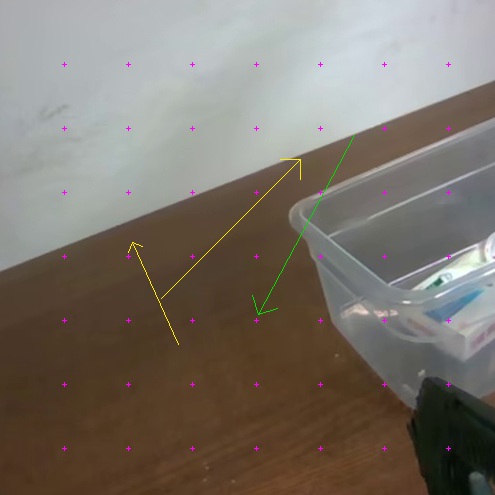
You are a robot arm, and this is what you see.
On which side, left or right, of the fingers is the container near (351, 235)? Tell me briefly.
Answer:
To line up with the container near (351, 235), the gripper must shift right.
